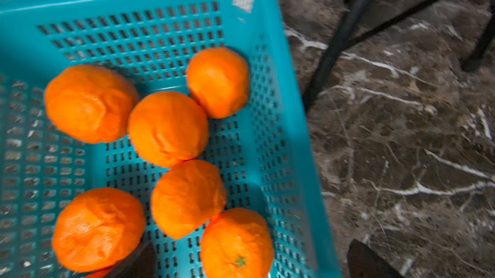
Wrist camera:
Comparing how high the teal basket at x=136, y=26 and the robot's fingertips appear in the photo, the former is higher.
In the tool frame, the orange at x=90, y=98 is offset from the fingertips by 5.9 inches left, 1.7 inches up and 4.5 inches forward.
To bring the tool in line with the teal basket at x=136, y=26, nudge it left.
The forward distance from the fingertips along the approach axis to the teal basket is 5.6 inches.
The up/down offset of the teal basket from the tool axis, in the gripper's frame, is 3.9 inches up.
